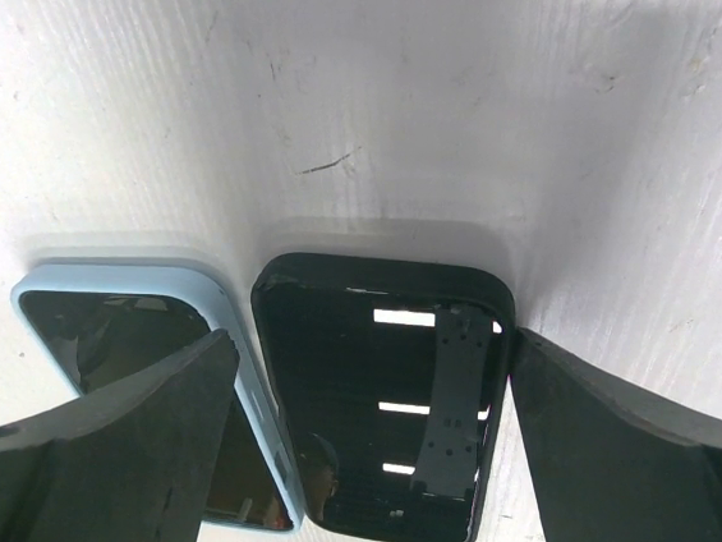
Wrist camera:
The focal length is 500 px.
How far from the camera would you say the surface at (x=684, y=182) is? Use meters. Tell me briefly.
The surface at (x=684, y=182) sits 0.112 meters from the camera.
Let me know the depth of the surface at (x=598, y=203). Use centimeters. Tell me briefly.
The surface at (x=598, y=203) sits 11.9 centimeters from the camera.
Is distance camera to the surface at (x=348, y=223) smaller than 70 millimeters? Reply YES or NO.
NO
